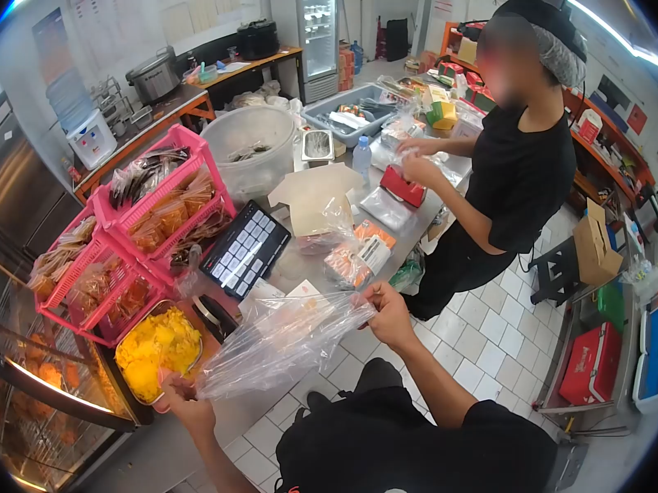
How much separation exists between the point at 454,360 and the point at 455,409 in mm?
1174

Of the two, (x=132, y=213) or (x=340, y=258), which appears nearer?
(x=132, y=213)

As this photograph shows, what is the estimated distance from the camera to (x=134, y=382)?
0.457m

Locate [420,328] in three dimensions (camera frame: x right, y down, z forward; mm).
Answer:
(566, 505, 1439)

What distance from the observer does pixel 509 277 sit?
1.587m

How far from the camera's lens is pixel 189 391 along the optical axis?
37.4 centimetres

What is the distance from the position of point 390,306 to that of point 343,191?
1.484ft

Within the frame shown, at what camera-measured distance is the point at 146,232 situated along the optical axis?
0.500m

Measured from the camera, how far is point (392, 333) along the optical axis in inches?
14.70

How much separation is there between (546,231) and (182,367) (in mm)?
2891

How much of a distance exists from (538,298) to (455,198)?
1.729 m

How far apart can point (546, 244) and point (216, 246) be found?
270.3 centimetres

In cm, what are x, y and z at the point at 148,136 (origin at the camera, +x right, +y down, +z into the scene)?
(-124.0, -75.8, 129.0)

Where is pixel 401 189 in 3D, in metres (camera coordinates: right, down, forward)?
(0.242, -0.188, 0.806)

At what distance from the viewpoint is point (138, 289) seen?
0.612m

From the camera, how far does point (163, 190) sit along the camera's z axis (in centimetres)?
44.6

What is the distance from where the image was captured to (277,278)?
702 mm

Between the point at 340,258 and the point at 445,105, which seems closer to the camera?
the point at 340,258

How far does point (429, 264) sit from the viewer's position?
1127 mm

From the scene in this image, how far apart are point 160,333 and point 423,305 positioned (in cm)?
119.1
